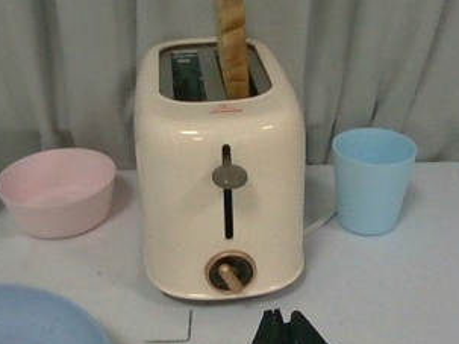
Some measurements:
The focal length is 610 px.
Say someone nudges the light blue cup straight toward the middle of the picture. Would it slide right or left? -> Left.
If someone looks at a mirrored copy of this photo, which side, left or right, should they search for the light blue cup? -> Left.
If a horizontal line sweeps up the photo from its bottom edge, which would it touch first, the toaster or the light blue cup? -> The light blue cup.
